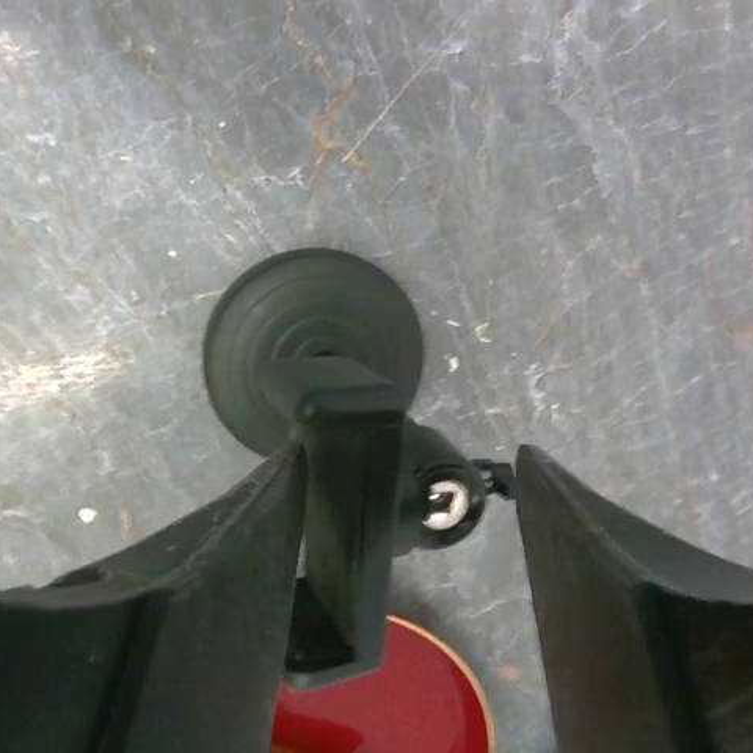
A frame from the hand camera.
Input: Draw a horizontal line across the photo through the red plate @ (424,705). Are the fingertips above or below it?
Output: above
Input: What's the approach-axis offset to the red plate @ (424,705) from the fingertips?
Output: 15 millimeters
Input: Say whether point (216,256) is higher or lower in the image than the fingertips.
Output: higher
